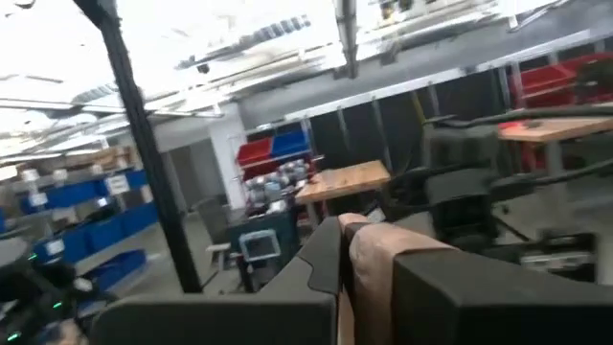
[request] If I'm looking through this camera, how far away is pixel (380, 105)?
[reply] 471 cm
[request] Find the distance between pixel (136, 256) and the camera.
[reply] 458 cm
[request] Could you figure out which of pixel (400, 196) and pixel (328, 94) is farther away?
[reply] pixel (328, 94)
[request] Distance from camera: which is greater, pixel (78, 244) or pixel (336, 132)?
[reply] pixel (336, 132)
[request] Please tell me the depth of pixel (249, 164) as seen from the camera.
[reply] 452 cm
